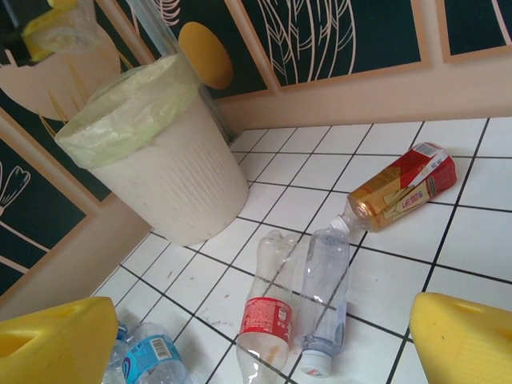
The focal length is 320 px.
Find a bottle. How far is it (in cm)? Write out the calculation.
Position in the image: (266, 327)
Endpoints: (245, 305), (291, 310)
Size in pixels = √((291 − 245)² + (310 − 305)²) = 46 px
Physical size ≈ 5.7 cm
Distance = focal length × physical size ÷ size in pixels = 320 × 5.7 ÷ 46 = 39.7 cm
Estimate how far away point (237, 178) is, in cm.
64.7
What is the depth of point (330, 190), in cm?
57.0
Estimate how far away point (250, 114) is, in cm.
87.0
